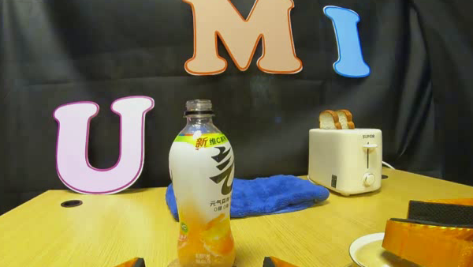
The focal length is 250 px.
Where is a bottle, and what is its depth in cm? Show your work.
Location: (200, 161)
Endpoints: (174, 190), (231, 190)
Size in pixels = 231 − 174 = 57 px
Real size ≈ 5.1 cm
Depth = focal length × real size / size in pixels = 250 × 5.1 / 57 = 22.4 cm
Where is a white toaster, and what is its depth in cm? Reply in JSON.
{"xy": [344, 149], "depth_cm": 47.6}
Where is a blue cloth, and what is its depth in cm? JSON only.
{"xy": [273, 194], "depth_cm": 47.1}
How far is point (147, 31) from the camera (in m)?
0.61
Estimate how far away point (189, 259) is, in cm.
23.3
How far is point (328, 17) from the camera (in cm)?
64.5
